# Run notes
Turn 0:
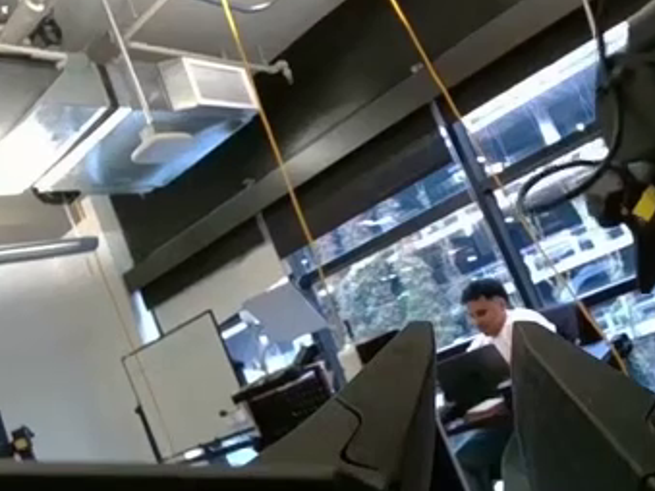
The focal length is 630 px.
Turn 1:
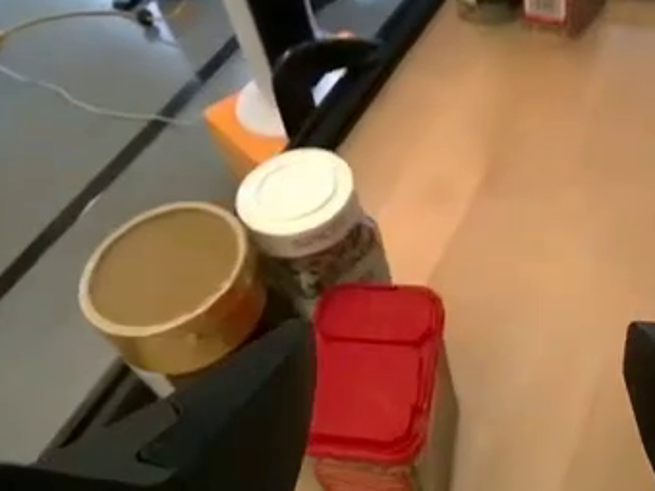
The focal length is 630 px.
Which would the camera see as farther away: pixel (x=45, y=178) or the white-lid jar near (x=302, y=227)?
pixel (x=45, y=178)
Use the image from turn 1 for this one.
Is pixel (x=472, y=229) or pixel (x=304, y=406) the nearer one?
pixel (x=304, y=406)
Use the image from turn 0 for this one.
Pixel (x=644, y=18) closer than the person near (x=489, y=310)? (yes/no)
Yes
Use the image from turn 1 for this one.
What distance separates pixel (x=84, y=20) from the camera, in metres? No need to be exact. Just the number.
2.7
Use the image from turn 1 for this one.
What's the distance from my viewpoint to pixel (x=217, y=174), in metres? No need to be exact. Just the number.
1.8
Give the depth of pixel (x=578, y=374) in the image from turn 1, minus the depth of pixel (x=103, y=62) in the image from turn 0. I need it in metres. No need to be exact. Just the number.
-2.6
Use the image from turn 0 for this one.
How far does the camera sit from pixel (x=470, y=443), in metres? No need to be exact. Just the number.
2.7
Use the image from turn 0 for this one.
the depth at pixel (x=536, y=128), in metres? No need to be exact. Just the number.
3.1
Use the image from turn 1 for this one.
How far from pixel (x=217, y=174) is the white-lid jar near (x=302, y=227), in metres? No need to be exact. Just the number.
1.6
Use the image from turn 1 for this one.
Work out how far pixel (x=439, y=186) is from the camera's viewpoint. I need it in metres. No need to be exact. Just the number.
0.4
